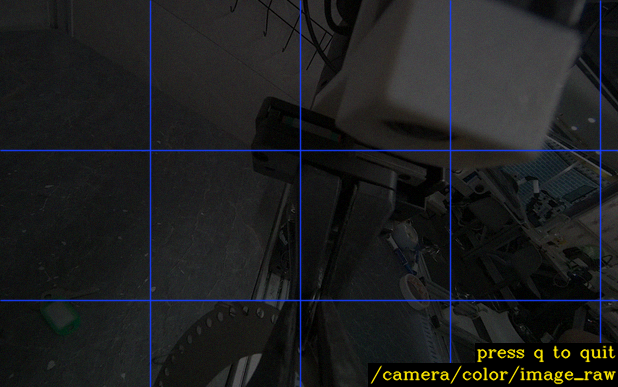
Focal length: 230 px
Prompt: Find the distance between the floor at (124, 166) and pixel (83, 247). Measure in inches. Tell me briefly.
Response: As the crow flies, the floor at (124, 166) to pixel (83, 247) is 6.6 in.

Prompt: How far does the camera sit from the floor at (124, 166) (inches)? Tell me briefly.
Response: From the viewpoint of this photo, the floor at (124, 166) is 17.5 in away.

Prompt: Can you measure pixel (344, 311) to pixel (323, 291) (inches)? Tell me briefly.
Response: The estimated distance from pixel (323, 291) to pixel (344, 311) is 18.5 in.

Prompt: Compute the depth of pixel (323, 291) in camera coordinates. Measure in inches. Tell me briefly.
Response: From the lens, pixel (323, 291) is about 4.0 in away.

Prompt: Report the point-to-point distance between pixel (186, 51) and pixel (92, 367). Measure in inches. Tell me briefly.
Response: The actual distance between pixel (186, 51) and pixel (92, 367) is close to 26.8 in.

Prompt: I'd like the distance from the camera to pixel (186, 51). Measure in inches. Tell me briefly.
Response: In camera coordinates, pixel (186, 51) has a depth of 24.9 in.

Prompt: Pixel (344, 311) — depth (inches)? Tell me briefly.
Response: Seen from the camera, pixel (344, 311) lies at a depth of 20.4 in.

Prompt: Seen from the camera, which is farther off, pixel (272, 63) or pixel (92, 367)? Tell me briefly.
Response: For pixel (272, 63) versus pixel (92, 367), the deeper object is pixel (272, 63).

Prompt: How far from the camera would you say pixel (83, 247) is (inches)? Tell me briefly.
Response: The camera sees pixel (83, 247) at a depth of 13.2 in.

